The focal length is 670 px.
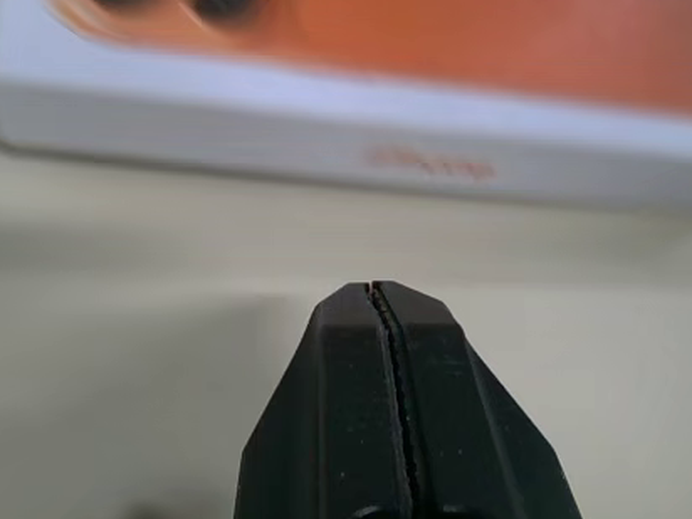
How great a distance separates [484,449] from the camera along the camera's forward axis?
0.063m

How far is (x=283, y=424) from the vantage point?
6.9 cm

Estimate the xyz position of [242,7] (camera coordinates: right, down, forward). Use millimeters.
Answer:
(-17, -43, 110)

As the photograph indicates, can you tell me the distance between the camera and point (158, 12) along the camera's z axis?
0.105m

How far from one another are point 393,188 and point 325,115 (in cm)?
3.0

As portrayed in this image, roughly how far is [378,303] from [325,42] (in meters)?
0.050

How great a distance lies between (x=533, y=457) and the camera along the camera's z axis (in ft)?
0.214

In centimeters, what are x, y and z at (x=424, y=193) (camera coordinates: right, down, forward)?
(1.6, -1.4, 13.8)

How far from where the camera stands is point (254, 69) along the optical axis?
0.107 metres

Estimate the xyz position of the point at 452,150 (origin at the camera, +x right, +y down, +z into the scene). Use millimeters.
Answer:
(19, -20, 122)

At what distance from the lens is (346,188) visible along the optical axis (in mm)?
133

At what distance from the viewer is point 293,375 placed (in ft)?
0.247

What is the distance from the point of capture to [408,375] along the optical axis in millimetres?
70

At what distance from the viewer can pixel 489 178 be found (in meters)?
0.133
